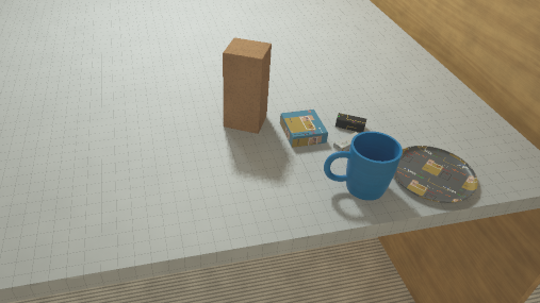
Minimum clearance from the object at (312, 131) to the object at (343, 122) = 1.3 inches
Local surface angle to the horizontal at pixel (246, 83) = 90 deg
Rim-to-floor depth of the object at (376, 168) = 3.2 inches
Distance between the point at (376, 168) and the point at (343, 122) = 7.7 inches
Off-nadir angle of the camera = 50 deg
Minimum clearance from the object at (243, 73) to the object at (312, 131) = 1.1 inches
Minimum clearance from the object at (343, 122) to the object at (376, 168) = 4.2 inches
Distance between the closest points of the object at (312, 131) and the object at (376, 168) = 3.3 inches
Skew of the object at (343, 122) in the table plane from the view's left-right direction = 17 deg
